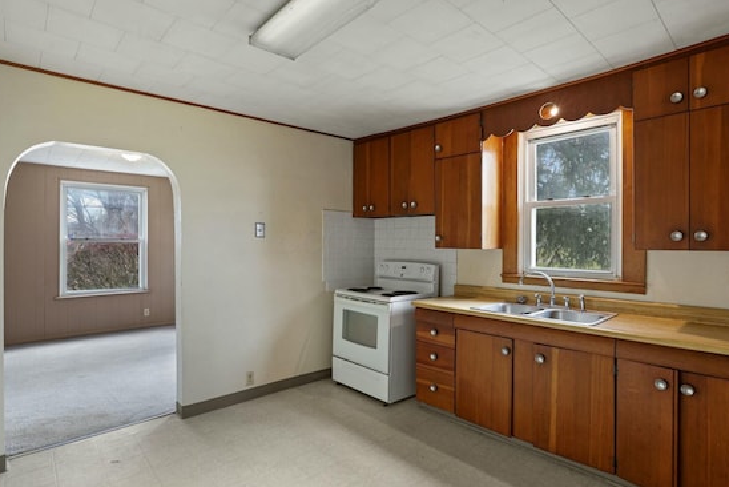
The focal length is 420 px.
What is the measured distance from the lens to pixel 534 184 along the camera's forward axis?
333cm

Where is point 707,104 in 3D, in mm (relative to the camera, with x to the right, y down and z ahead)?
(1782, -724, 2180)

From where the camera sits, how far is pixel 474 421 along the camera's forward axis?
2.93 metres

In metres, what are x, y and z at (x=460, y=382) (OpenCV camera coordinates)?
(0.69, 1.00, 3.01)

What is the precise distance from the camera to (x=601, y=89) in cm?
257

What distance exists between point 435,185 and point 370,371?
1665 mm

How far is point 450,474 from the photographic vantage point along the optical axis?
242 cm

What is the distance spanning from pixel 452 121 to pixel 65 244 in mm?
5282

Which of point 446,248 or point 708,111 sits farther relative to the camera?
point 446,248

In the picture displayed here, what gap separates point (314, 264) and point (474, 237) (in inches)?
59.8

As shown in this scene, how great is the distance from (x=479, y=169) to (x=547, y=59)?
1.03 metres

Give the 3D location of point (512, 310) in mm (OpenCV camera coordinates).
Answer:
(1118, 505, 3166)

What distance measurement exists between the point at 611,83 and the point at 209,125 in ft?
9.17

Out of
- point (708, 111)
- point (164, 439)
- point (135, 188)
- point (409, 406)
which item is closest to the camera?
point (708, 111)

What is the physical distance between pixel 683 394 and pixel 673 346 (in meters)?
0.24

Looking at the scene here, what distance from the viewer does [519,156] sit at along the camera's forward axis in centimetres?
335

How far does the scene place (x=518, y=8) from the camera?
73.0 inches

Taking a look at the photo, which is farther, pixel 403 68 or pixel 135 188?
pixel 135 188

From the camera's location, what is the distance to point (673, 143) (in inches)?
90.1

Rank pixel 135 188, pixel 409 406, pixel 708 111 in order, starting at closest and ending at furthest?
pixel 708 111
pixel 409 406
pixel 135 188

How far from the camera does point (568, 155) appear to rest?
3.15 metres

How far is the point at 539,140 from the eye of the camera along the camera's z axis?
327 centimetres
